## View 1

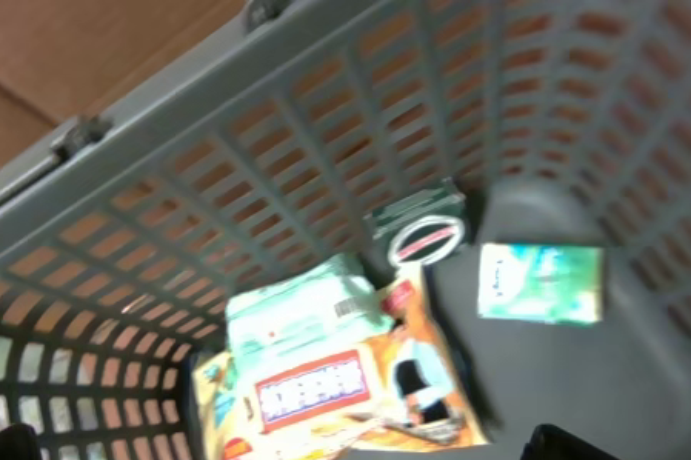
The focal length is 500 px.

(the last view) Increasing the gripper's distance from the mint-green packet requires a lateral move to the left.
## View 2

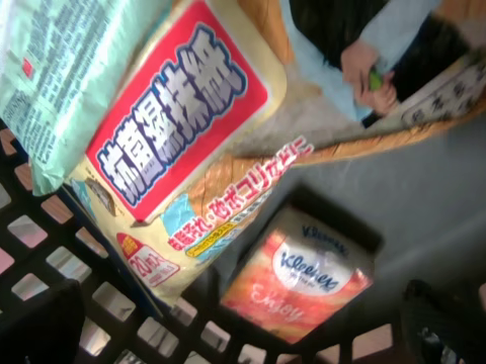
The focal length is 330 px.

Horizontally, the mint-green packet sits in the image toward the left.
